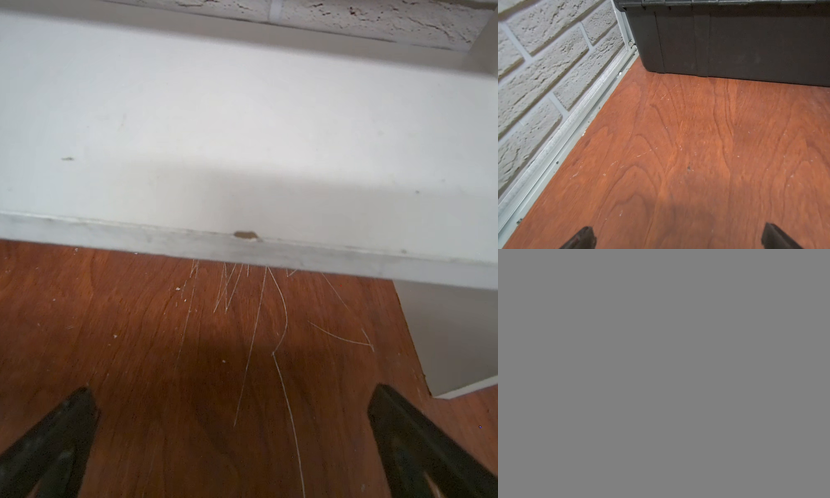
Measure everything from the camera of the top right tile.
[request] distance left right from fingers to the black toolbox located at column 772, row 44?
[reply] Roughly 10.4 cm right for the black toolbox located at column 772, row 44.
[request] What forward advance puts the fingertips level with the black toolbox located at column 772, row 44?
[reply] Something like 15.6 cm.
